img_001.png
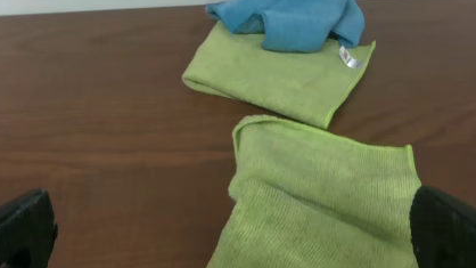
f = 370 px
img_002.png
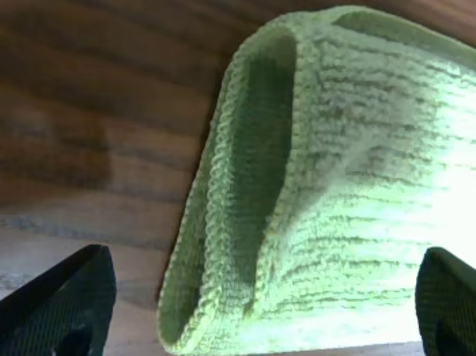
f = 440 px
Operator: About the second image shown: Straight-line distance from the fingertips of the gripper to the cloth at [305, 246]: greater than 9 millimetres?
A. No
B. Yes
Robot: B. Yes
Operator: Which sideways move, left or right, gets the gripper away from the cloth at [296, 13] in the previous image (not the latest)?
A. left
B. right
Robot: A. left
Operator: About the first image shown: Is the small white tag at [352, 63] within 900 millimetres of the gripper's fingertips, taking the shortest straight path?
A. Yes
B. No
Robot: A. Yes
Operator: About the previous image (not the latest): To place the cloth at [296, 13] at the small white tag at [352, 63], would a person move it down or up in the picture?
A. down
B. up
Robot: A. down
